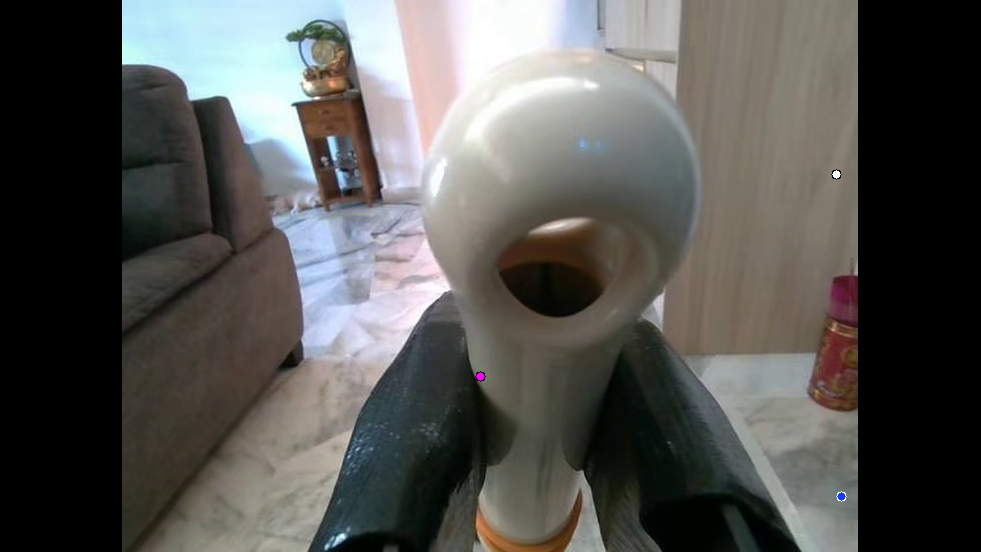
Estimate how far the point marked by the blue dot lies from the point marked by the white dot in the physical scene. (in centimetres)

roughly 67.2 centimetres

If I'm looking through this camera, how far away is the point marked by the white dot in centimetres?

roughly 103.8 centimetres

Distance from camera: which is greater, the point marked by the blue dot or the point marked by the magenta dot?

the point marked by the blue dot

